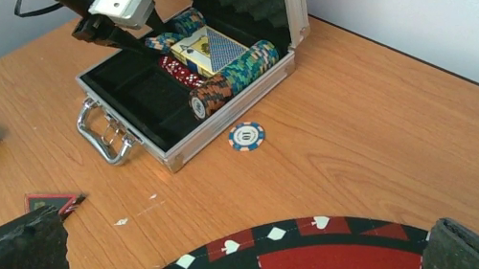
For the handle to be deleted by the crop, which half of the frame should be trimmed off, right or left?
left

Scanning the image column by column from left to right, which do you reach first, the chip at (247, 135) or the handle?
the handle

